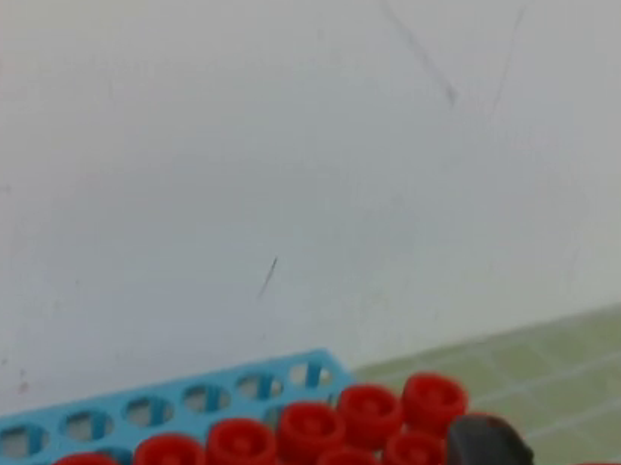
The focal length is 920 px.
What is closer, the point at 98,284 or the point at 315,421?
the point at 315,421

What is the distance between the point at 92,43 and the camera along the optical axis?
1.374ft

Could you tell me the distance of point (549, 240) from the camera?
2.091 ft

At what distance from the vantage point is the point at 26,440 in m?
0.447

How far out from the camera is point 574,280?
672mm

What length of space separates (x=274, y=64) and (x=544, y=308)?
30.9 centimetres

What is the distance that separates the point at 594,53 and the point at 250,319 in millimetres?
269

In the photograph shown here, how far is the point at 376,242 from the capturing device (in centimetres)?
55.6

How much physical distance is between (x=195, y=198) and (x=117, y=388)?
4.70 inches

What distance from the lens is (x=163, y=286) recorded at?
49.3 cm

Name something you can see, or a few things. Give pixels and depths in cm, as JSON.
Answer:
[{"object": "rack", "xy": [88, 421], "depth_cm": 46.3}]

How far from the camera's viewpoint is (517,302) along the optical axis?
64.9cm

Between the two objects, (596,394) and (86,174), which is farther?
(596,394)

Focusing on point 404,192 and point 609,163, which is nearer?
point 404,192

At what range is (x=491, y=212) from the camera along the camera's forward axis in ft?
1.956

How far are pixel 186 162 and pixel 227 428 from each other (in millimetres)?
143

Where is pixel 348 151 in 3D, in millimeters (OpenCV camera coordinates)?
(21, -45, 514)

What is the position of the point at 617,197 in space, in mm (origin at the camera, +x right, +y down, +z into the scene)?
(213, -25, 654)
